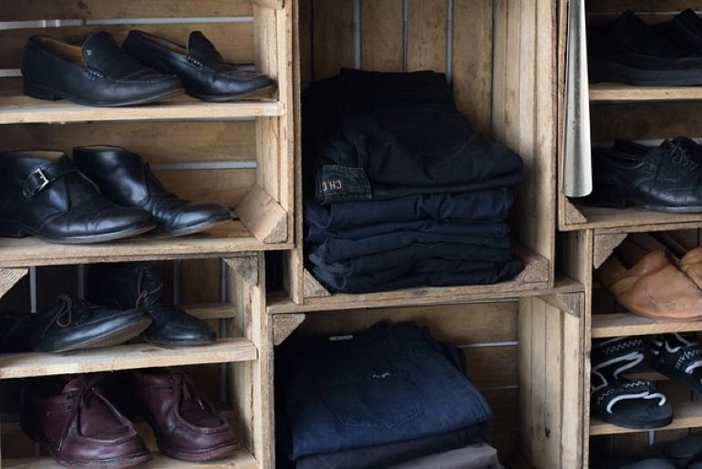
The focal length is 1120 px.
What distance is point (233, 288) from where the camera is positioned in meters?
2.59

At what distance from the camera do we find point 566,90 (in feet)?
7.57

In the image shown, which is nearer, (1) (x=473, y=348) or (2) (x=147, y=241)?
(2) (x=147, y=241)

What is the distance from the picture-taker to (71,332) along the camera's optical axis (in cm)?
225

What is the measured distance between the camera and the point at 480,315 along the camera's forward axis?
281cm

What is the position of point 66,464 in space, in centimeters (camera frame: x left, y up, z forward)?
(58, -47, 229)

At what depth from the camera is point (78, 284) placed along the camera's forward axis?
2.58m

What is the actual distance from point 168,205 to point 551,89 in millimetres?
824

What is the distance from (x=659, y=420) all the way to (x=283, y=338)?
876 millimetres

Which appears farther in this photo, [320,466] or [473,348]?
[473,348]

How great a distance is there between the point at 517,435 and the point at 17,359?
1281mm

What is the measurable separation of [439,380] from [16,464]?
918mm

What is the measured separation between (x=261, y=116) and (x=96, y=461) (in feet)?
2.62

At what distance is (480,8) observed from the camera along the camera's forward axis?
8.69 ft

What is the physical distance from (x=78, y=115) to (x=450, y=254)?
79cm

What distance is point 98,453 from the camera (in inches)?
88.7

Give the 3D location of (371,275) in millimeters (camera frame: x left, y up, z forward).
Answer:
(-42, -83, 2291)

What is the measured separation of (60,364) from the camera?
2.23 m

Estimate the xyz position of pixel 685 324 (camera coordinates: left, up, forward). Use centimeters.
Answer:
(-74, -20, 250)

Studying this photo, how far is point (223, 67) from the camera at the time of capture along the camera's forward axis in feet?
7.49
